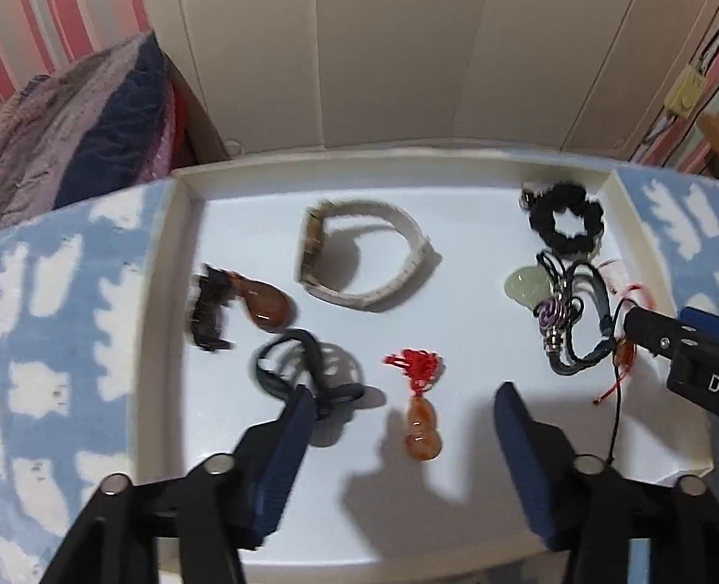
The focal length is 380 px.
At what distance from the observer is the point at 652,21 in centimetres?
59.9

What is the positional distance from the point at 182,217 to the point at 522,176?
0.790ft

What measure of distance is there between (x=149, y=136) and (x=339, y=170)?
66.6cm

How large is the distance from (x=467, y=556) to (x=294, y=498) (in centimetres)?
9.3

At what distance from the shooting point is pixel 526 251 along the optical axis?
9.34 inches

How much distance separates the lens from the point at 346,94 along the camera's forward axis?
0.912m

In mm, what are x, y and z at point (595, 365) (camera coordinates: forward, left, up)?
(202, -149, -47)

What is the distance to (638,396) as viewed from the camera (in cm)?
19.2

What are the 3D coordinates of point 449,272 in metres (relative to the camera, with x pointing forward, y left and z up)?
(0.229, -0.055, 0.012)

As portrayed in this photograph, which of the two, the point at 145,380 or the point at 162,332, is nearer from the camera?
the point at 145,380

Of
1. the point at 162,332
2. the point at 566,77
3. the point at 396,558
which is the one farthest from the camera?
the point at 566,77

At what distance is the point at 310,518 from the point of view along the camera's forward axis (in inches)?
6.60

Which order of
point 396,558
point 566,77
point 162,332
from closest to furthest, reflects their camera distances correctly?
point 396,558 < point 162,332 < point 566,77

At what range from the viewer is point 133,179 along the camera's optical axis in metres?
0.621

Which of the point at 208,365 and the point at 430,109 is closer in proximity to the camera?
the point at 208,365

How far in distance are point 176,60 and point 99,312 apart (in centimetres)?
82.9

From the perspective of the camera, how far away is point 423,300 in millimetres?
220

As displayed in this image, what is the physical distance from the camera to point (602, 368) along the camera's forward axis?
0.661ft

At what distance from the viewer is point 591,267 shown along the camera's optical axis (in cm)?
20.8

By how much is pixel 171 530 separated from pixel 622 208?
0.317 meters

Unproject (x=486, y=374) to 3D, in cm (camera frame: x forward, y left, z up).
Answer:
(20.1, -7.1, -4.7)

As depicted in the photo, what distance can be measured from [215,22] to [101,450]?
885 mm

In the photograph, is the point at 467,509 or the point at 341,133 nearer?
the point at 467,509
